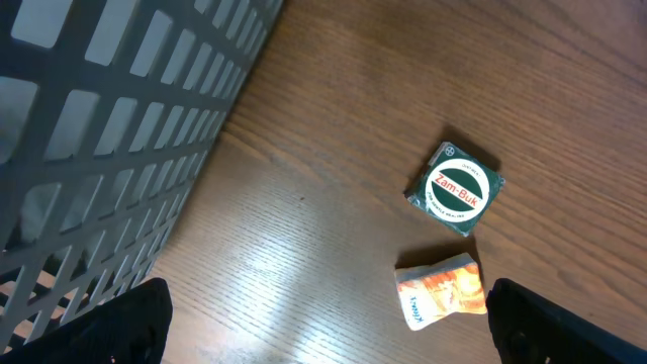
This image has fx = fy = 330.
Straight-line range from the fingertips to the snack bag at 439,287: 0.226 m.
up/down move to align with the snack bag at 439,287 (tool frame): Down 0.138 m.
